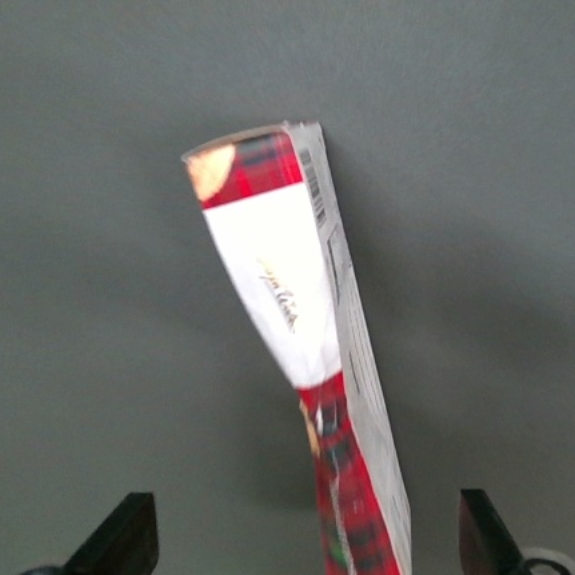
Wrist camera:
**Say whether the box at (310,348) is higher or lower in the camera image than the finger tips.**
higher

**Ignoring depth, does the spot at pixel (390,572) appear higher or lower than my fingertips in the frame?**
lower

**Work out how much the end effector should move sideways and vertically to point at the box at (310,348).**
0.0 inches to the right and 1.5 inches up

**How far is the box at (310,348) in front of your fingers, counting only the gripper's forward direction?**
about 1.6 inches

